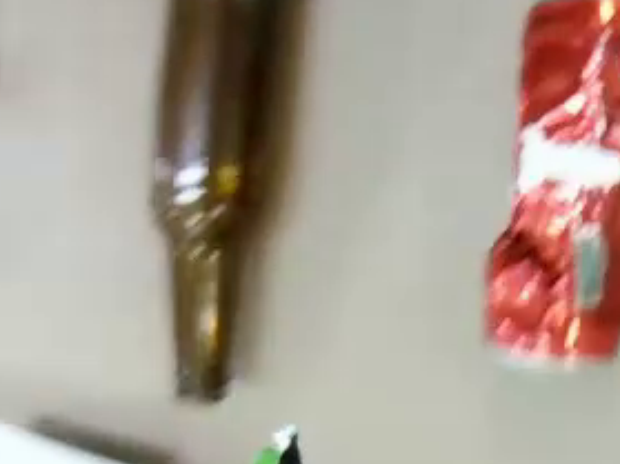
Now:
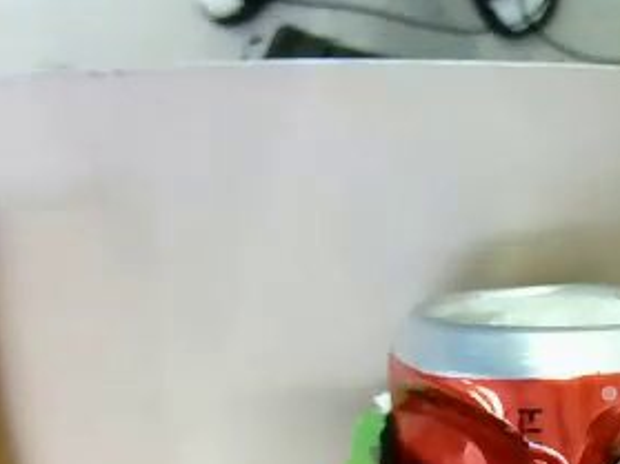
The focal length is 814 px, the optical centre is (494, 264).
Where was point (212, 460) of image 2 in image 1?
[408, 116]
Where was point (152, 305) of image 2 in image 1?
[394, 28]
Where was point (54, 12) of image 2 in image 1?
out of view
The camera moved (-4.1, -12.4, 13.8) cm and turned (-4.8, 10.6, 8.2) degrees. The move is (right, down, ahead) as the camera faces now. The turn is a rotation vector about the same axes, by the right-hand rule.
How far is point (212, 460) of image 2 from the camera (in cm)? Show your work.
In image 1: (408, 116)
Lens distortion: too large to triangulate
Depth: about 17.6 cm
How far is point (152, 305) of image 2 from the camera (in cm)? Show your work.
In image 1: (394, 28)
Lens distortion: too large to triangulate
Depth: about 16.9 cm
